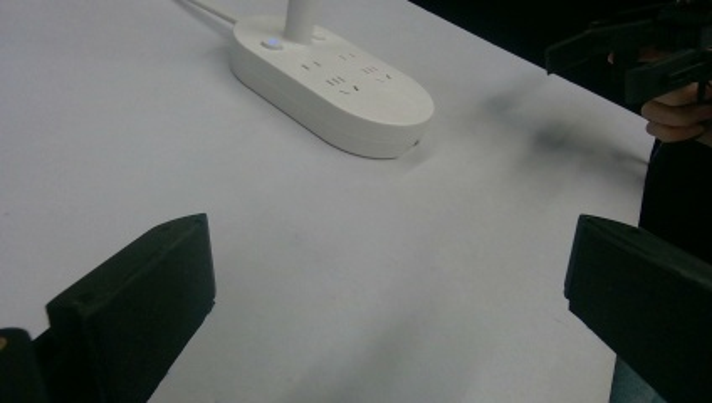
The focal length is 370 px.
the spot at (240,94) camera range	27 cm
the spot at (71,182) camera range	18 cm
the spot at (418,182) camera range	26 cm
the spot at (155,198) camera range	19 cm
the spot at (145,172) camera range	20 cm
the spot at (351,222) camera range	21 cm
